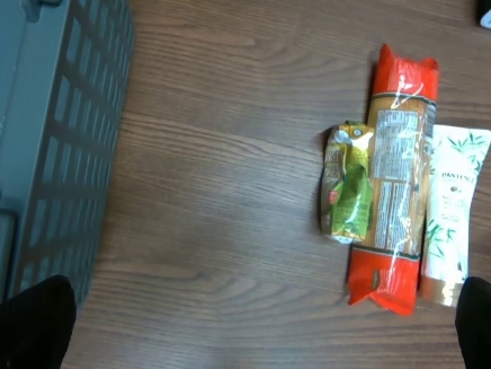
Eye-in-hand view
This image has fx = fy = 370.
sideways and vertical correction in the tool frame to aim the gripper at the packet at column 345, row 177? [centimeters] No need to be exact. 9 centimeters to the right, then 11 centimeters down
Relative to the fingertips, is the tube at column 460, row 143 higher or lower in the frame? higher
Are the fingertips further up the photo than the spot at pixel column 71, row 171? no
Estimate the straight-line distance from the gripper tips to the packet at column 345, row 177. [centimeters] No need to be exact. about 32 centimeters
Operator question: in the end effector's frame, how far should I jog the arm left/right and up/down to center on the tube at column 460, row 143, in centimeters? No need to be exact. 24 centimeters to the right, then 10 centimeters down
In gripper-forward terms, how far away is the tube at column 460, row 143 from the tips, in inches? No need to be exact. about 13 inches
